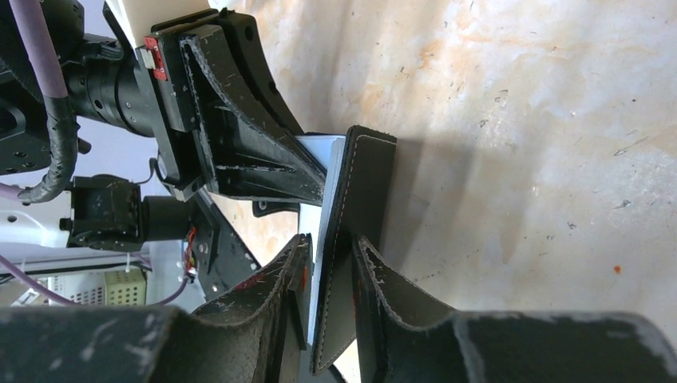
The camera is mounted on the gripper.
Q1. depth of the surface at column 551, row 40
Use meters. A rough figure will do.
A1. 0.13 m

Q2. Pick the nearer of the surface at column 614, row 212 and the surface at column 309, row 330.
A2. the surface at column 614, row 212

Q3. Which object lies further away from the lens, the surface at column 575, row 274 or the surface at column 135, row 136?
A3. the surface at column 135, row 136

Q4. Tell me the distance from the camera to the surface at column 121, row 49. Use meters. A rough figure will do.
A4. 0.19 m

